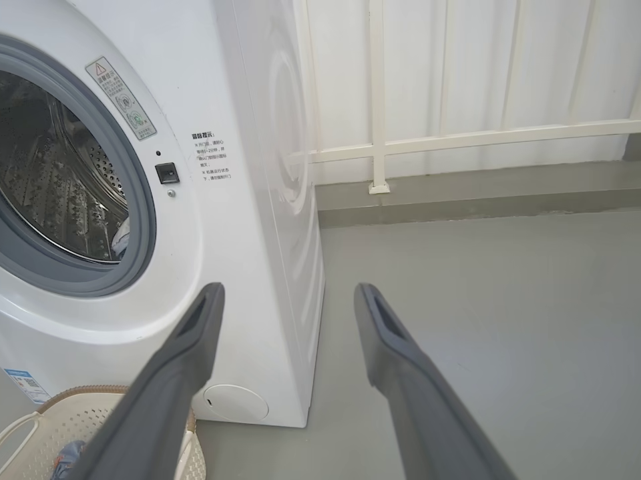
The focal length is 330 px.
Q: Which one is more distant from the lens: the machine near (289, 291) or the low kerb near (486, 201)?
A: The low kerb
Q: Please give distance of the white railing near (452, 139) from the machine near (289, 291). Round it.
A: Around 33 inches
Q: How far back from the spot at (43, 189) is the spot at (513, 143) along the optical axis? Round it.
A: Around 26 inches
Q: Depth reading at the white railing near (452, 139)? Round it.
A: Around 42 inches
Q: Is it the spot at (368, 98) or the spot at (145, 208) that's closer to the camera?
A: The spot at (145, 208)
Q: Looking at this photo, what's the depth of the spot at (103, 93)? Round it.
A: Around 12 inches
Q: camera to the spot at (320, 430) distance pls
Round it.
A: Around 21 inches
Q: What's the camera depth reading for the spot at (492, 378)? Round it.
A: Around 24 inches
